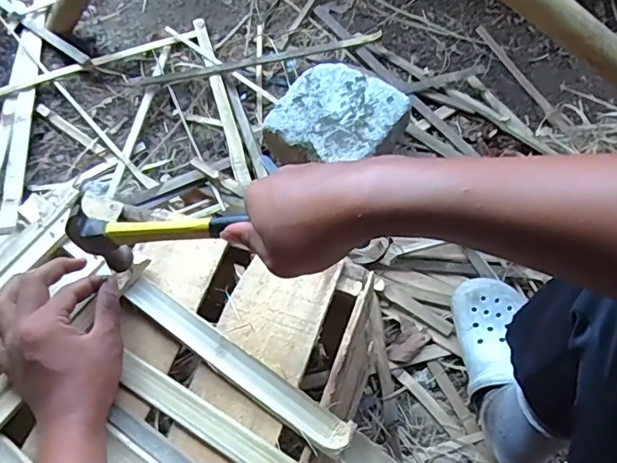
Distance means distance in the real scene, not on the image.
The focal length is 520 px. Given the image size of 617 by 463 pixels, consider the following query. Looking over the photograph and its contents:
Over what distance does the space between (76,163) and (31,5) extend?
46.1 centimetres

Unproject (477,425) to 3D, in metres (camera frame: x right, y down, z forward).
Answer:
(0.246, 0.283, 0.748)

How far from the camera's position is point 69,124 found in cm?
104.4

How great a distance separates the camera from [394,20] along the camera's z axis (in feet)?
3.654

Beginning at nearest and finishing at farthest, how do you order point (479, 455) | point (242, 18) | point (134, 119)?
point (479, 455), point (134, 119), point (242, 18)

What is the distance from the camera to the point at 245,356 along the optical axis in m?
0.455

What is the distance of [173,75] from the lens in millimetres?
1042

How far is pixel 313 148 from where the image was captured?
2.791 ft

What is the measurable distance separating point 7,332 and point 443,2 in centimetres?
103.9

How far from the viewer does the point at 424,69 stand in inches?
40.89

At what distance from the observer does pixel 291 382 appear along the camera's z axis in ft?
1.462

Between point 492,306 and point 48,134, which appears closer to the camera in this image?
point 492,306

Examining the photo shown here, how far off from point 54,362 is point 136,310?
106 millimetres

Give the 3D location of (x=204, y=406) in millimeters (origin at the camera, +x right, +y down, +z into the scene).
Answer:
(-89, 151, 445)

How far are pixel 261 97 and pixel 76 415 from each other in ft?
2.490

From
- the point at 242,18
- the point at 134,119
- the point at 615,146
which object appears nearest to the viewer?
the point at 615,146

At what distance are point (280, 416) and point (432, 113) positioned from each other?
69.9cm

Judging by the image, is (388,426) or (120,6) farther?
(120,6)

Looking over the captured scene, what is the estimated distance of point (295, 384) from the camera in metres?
0.444

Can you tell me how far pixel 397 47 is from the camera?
3.552 ft

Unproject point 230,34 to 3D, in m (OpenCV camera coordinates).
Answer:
(-0.169, -0.426, 1.119)

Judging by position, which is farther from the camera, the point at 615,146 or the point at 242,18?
the point at 242,18

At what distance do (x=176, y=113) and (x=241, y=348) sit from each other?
69.3 cm
